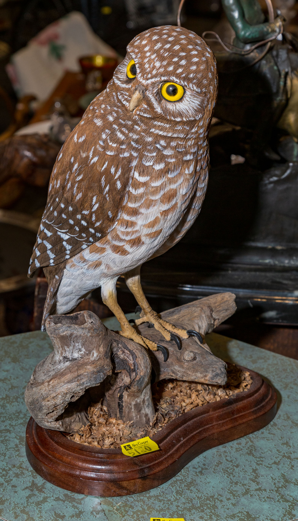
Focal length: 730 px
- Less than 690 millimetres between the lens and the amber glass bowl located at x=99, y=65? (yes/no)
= No
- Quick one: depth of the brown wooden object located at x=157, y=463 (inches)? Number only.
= 20.1
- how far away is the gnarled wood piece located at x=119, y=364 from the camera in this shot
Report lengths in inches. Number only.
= 20.4
